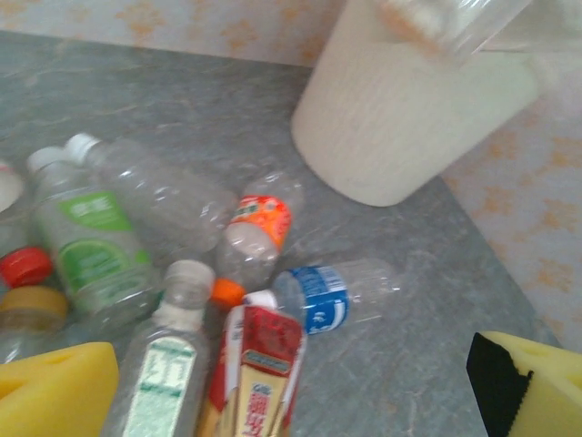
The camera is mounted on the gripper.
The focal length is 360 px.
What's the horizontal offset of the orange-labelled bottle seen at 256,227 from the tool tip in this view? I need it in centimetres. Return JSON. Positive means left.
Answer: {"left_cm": 3.3}
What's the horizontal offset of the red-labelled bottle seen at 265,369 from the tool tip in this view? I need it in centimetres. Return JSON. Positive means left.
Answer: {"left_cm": 1.8}
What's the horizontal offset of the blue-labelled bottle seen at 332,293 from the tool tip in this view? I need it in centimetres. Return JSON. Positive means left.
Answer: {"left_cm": -3.7}
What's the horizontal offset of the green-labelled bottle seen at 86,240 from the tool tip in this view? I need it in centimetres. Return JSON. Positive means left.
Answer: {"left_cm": 15.1}
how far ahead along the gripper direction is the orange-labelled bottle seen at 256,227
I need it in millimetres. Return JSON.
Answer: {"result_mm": 230}
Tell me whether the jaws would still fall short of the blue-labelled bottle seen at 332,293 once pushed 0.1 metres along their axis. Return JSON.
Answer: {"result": true}
